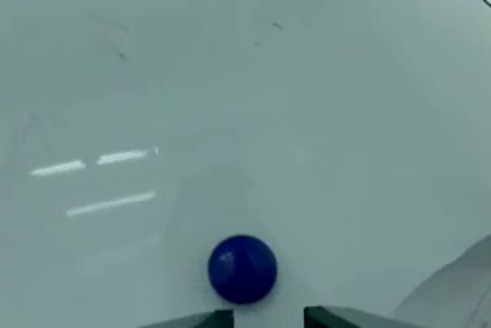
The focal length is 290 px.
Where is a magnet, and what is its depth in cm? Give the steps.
Position in the image: (244, 270)
Endpoints: (242, 235), (242, 305)
Apparent size = 305 - 235 = 70 px
Physical size ≈ 2.9 cm
Distance = focal length · physical size / apparent size = 290 · 2.9 / 70 = 12.0 cm
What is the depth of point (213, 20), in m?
0.216
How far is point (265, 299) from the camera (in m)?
0.119
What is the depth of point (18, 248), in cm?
10.1
